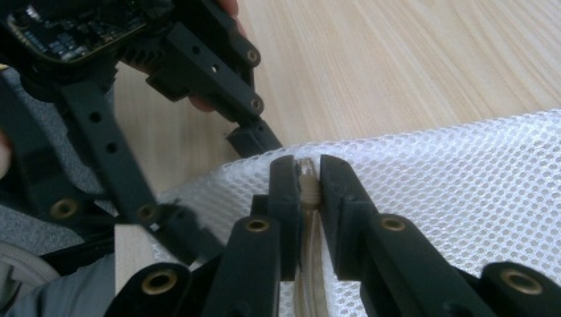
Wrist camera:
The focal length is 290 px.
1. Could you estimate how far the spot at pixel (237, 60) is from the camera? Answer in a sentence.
The image puts the spot at pixel (237, 60) at a depth of 13.9cm.
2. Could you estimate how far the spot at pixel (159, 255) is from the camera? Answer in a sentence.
The image puts the spot at pixel (159, 255) at a depth of 15.1cm.
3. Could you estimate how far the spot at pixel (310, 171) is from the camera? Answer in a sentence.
The image puts the spot at pixel (310, 171) at a depth of 9.8cm.
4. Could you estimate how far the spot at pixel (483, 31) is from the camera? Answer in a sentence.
The image puts the spot at pixel (483, 31) at a depth of 19.0cm.
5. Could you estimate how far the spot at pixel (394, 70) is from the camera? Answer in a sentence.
The image puts the spot at pixel (394, 70) at a depth of 18.3cm.
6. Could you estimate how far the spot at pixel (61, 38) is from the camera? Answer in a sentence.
The image puts the spot at pixel (61, 38) at a depth of 9.2cm.
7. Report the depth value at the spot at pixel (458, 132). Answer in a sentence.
Measured from the camera, the spot at pixel (458, 132) is 16.1cm away.
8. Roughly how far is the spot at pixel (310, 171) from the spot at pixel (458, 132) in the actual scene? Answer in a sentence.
Going straight from the spot at pixel (310, 171) to the spot at pixel (458, 132) covers 11.1cm.
